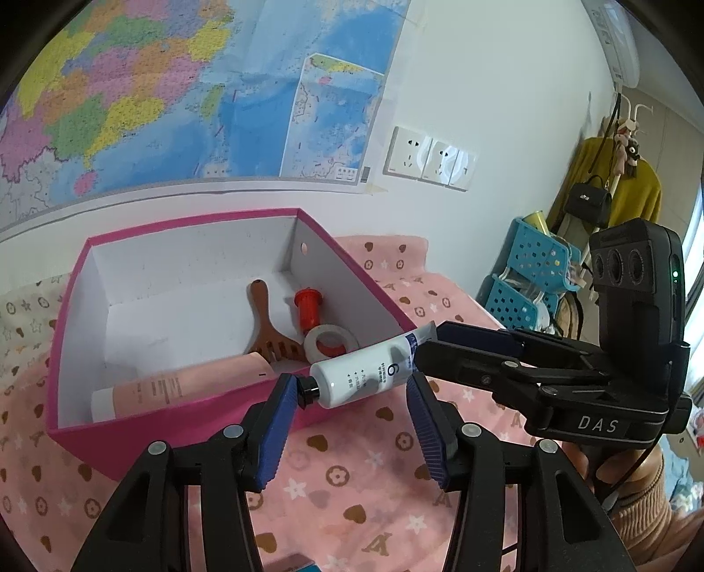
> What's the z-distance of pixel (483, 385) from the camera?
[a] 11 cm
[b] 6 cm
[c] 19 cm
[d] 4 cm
a
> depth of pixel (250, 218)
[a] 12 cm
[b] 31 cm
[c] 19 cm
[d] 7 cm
b
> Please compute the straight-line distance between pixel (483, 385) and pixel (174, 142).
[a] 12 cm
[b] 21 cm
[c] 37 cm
c
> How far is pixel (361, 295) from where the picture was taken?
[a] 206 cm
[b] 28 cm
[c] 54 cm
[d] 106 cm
b
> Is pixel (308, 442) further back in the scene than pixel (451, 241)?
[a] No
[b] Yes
a
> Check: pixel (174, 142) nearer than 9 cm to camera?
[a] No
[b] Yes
a
